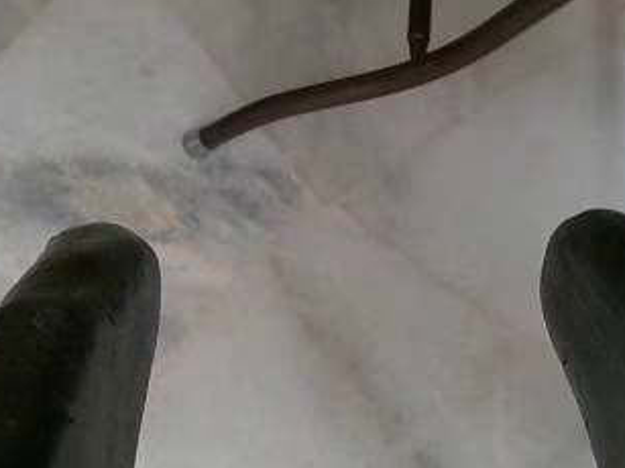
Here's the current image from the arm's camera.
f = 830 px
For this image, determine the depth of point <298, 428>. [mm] 670 mm
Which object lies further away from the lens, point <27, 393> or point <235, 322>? point <235, 322>
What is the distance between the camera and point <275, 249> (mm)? 711 mm
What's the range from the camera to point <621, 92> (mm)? 733 mm
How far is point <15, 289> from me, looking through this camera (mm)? 82 mm
